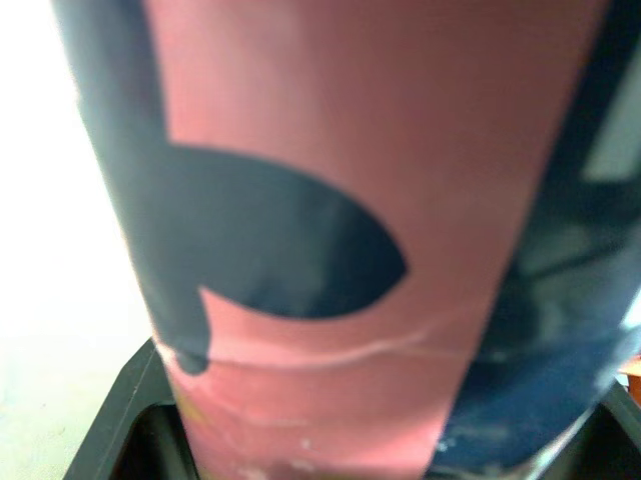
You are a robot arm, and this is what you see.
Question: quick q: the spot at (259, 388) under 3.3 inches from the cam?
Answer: Yep

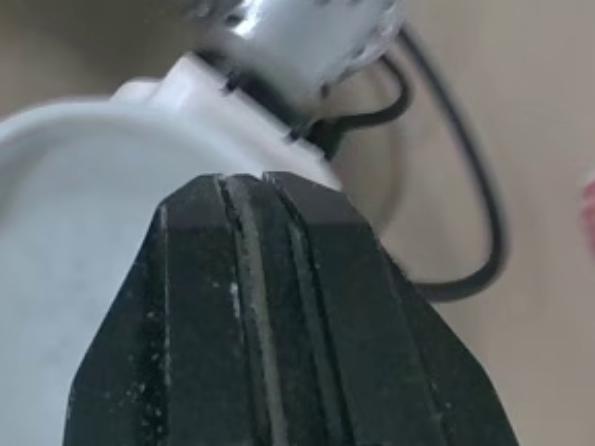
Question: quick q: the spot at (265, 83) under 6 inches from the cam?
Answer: Nope

